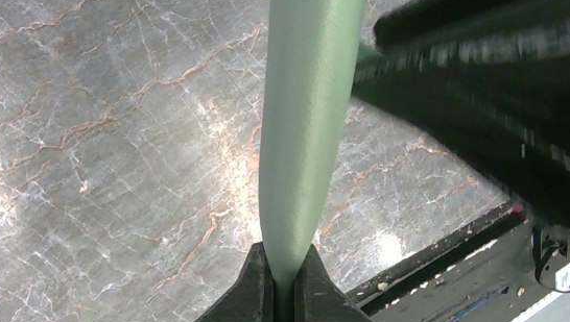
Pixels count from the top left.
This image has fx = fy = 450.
From the camera, how far is the spot at column 119, row 225, in centimeters? Answer: 26.9cm.
Checking: how far is the spot at column 417, row 297 from the spot at column 523, row 238, in centimeters? Answer: 14.3cm.
At what distance from the camera does the spot at column 118, row 146 appear, in centimeters? Answer: 26.0cm.
